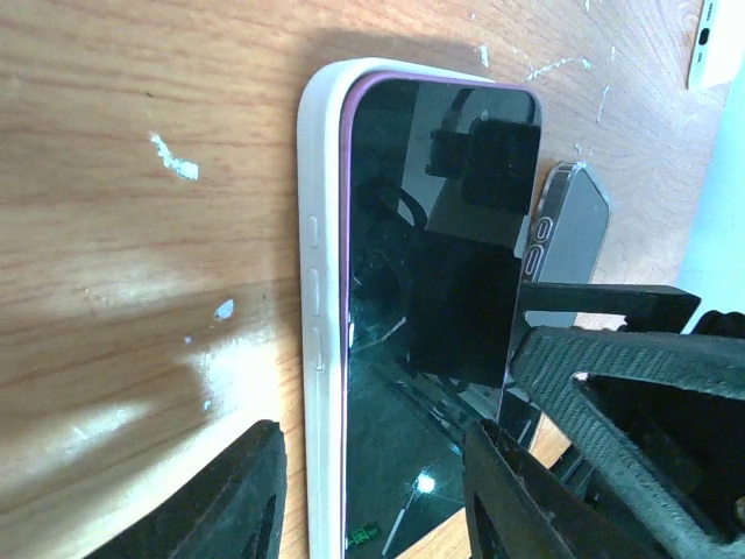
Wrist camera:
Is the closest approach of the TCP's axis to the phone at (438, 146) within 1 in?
no
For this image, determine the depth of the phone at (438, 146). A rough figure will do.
4 in
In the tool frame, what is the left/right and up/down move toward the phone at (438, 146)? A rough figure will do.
right by 1 in; up by 2 in
